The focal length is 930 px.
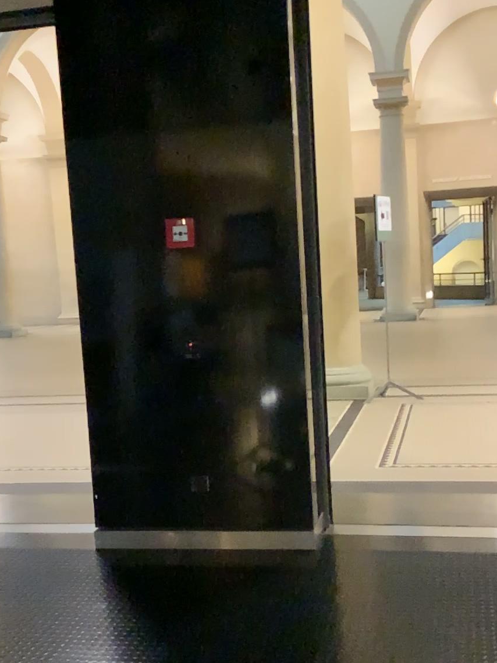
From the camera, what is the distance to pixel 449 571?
12.6ft

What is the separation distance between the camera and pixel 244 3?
4019 mm

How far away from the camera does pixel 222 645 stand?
3292 mm

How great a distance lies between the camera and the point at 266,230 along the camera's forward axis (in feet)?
13.5

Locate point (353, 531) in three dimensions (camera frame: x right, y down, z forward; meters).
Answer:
(0.54, 1.02, 4.69)

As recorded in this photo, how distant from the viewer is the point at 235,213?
415 cm

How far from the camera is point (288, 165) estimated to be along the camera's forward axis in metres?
4.04

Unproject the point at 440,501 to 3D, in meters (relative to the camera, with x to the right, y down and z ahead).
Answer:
(1.01, 0.89, 4.81)

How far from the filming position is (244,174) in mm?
4097

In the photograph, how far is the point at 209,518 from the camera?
4565 millimetres

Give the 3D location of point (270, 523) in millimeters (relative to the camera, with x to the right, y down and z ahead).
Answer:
(108, 933, 4486)

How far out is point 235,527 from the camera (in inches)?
179
